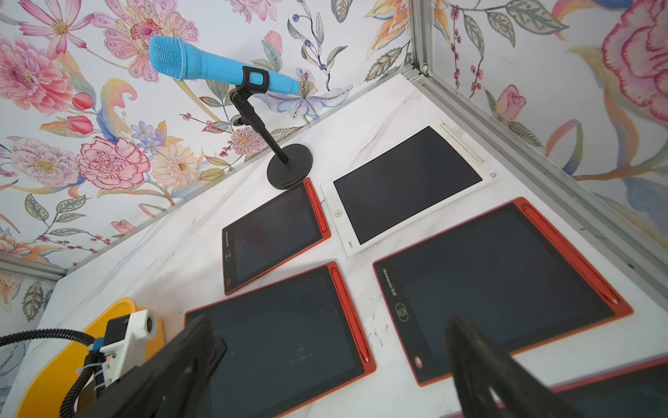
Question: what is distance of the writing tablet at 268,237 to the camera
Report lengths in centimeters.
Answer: 45.8 cm or so.

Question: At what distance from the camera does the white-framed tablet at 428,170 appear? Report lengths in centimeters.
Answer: It's about 39.8 cm away.

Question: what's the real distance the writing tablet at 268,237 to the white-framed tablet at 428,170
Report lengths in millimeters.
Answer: It's about 316 mm.

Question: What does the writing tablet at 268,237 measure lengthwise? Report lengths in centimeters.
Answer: About 22.5 cm, I think.

